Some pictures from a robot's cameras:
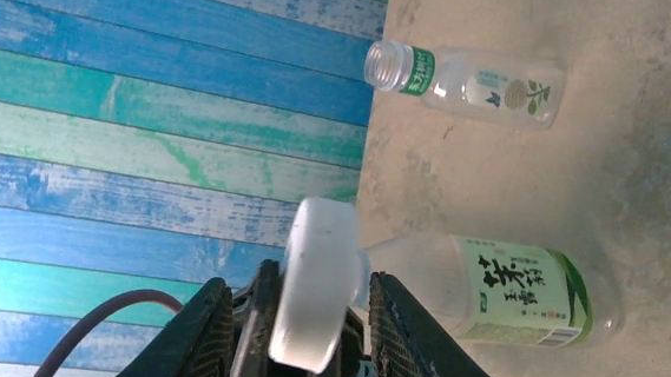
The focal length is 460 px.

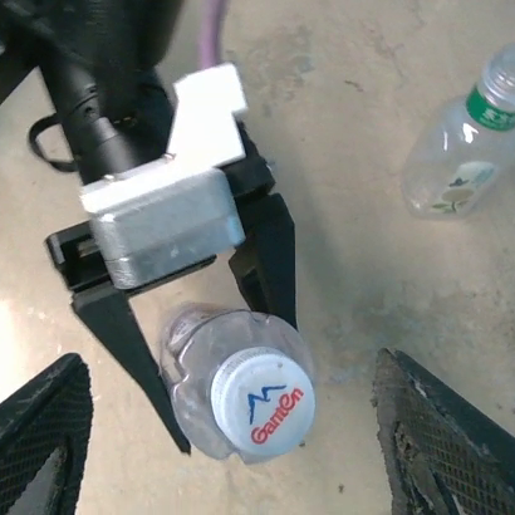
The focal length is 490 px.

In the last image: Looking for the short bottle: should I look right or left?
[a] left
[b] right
b
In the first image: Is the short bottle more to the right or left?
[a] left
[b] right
b
